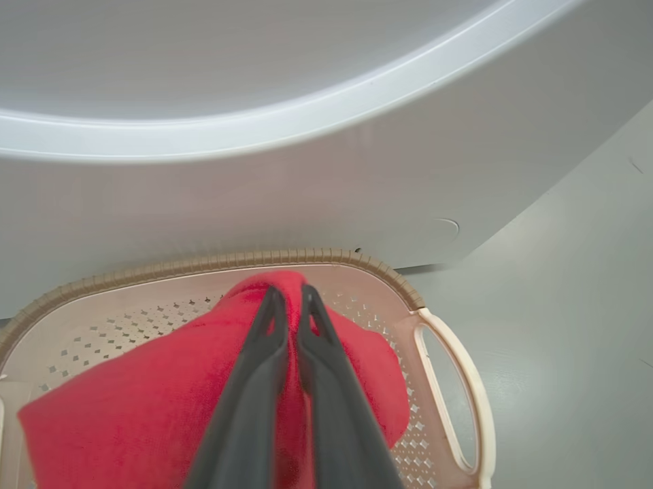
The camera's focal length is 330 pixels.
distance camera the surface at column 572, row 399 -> approx. 35.2 centimetres
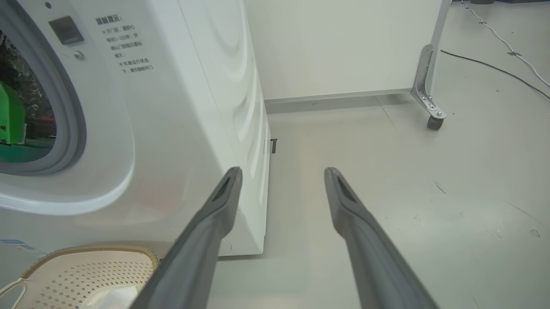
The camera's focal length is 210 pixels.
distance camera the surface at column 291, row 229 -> approx. 49.9 centimetres
